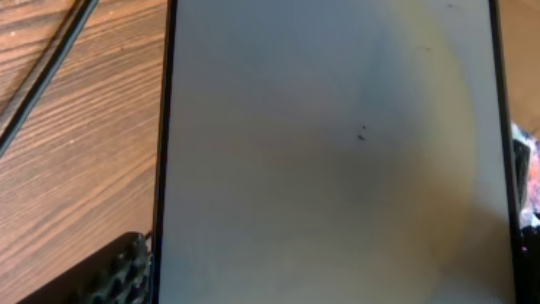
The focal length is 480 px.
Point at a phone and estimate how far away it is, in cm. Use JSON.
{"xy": [338, 214], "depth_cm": 9.1}
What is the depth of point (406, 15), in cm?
9.8
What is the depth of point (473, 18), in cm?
9.8
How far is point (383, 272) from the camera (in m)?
0.090
